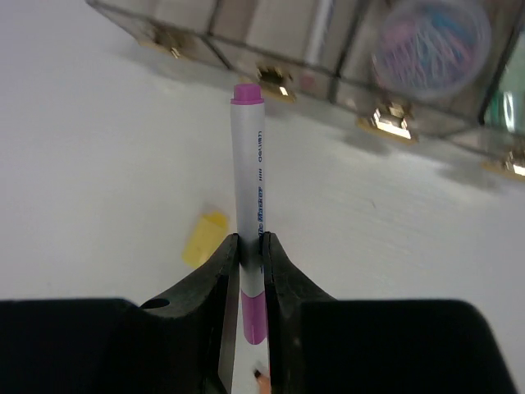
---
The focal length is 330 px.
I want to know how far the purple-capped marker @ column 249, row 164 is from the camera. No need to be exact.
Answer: 13 centimetres
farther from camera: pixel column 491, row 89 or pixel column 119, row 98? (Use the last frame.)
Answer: pixel column 119, row 98
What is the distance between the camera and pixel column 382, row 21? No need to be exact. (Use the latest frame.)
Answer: 19 centimetres
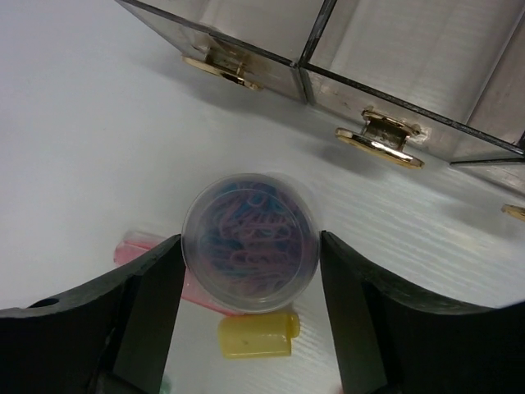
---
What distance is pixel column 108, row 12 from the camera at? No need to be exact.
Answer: 20 centimetres
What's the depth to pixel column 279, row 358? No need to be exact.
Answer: 19 centimetres
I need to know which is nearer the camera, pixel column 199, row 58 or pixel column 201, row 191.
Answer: pixel column 199, row 58
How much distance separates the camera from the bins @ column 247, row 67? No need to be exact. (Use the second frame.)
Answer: 15 centimetres
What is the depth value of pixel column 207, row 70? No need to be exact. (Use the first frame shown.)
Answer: 25 centimetres
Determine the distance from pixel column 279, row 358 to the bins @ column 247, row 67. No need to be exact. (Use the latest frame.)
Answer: 16 centimetres
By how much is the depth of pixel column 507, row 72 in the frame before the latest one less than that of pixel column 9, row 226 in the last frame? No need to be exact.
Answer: 4 centimetres
